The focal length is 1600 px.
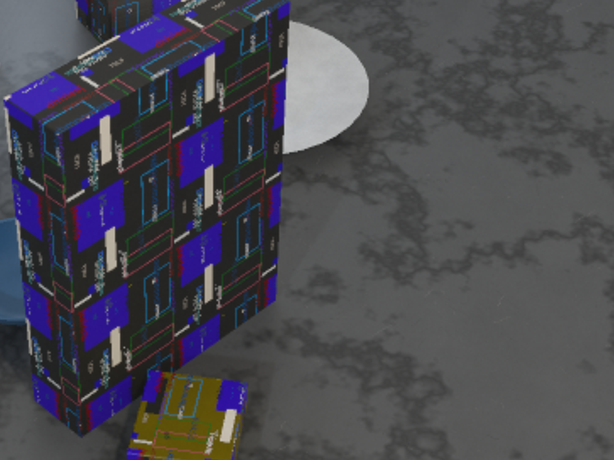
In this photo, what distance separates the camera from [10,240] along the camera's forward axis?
1.318 m

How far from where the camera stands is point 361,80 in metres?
1.507

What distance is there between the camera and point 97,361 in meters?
1.146

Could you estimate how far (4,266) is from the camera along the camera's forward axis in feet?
4.298

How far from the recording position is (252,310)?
128.0 cm

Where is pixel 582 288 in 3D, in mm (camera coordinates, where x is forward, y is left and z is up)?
(1329, -224, -48)

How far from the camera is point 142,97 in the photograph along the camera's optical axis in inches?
40.88

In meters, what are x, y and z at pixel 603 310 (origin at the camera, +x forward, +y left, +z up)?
(1.311, -0.237, -0.065)

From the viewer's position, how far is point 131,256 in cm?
111.5

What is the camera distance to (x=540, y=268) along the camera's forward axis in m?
1.346

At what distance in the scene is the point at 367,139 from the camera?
1.466 metres
